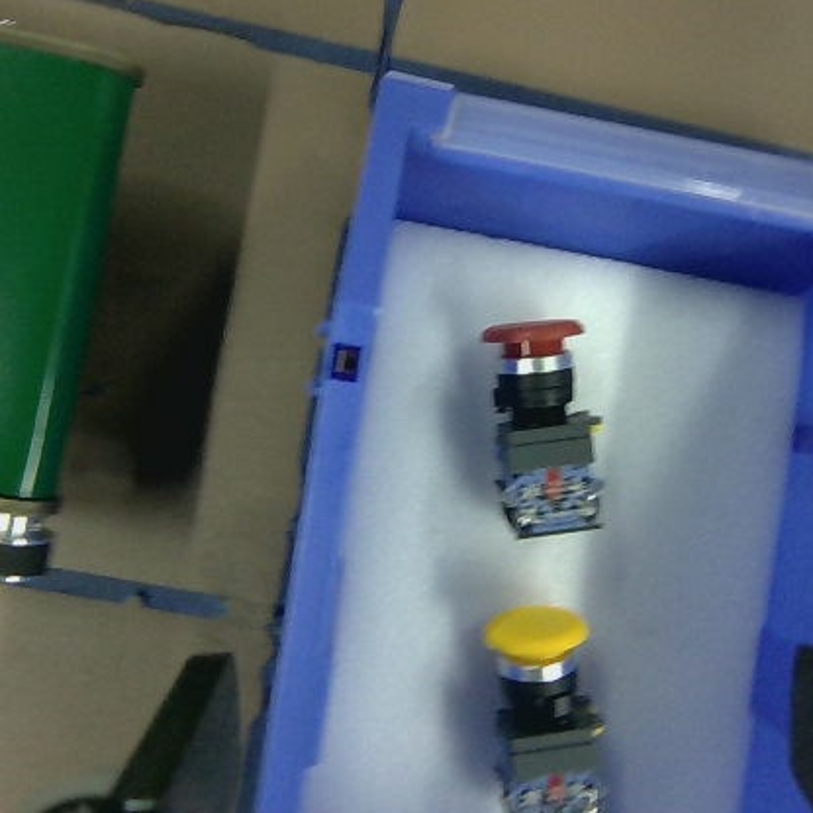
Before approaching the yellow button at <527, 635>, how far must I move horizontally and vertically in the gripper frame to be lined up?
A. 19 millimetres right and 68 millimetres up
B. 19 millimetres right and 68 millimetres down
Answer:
B
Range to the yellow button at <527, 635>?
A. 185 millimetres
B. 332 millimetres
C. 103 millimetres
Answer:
B
